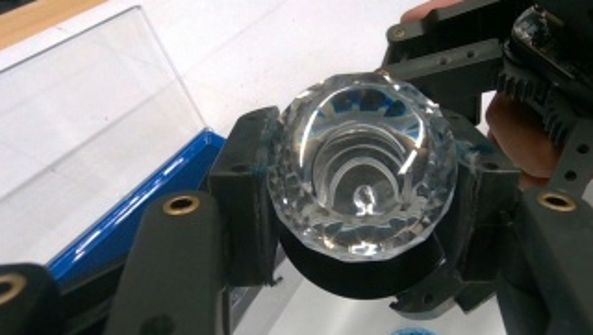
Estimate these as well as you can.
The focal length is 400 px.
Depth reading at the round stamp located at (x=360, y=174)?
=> 8.3 cm
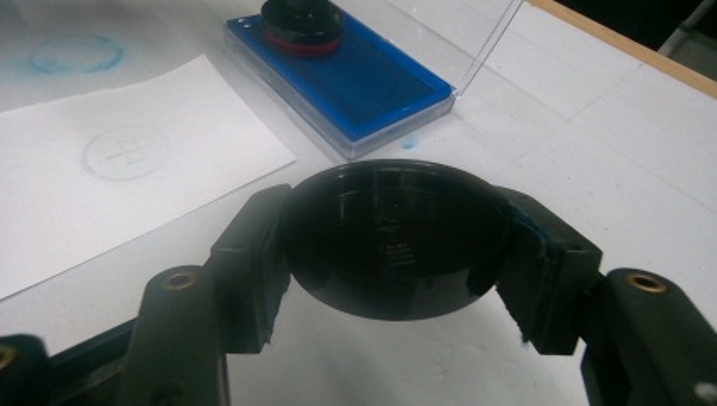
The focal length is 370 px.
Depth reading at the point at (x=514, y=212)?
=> 9.1 cm
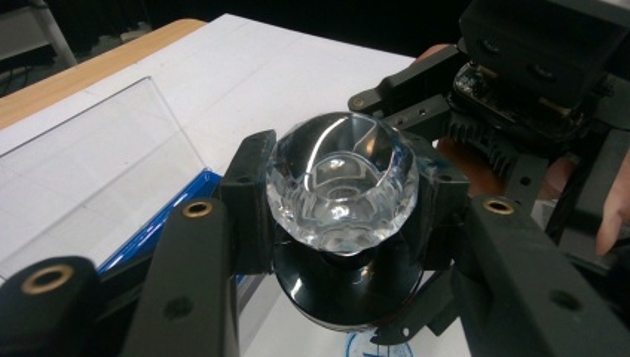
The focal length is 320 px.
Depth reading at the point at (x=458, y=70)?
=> 14.8 cm
